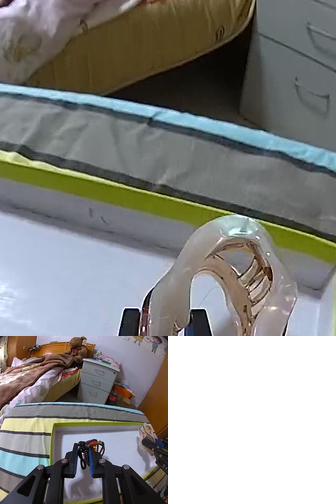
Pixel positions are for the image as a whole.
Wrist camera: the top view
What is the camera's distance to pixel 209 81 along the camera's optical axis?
115.5 cm

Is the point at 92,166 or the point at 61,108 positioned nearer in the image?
the point at 92,166

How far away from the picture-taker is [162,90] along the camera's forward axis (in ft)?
3.61

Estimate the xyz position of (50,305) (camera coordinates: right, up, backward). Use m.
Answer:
(-0.053, -0.061, -0.160)

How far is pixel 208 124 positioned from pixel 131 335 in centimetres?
18.0

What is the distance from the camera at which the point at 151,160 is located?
23.0 centimetres

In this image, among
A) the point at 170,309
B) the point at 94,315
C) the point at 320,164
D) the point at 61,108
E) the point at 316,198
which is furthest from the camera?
the point at 61,108

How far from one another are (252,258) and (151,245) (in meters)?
0.07

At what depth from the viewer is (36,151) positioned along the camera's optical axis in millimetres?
233

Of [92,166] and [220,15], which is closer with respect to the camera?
[92,166]

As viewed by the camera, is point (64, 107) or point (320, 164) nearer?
point (320, 164)

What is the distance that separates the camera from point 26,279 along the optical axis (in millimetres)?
169

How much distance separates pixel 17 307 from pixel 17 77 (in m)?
0.47

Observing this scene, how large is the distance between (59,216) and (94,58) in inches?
22.02

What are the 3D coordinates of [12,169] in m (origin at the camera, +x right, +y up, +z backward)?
(-0.077, 0.001, -0.182)

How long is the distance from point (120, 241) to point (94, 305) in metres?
0.04

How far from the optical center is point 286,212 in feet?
0.68

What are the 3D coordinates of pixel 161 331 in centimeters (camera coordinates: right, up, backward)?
(-0.2, -4.5, -10.0)

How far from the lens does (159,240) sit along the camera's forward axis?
0.589ft

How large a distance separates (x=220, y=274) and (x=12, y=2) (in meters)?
0.62

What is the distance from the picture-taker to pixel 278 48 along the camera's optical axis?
2.899ft

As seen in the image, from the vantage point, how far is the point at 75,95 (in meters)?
0.28

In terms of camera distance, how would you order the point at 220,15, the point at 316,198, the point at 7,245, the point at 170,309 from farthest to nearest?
the point at 220,15 > the point at 316,198 > the point at 7,245 > the point at 170,309
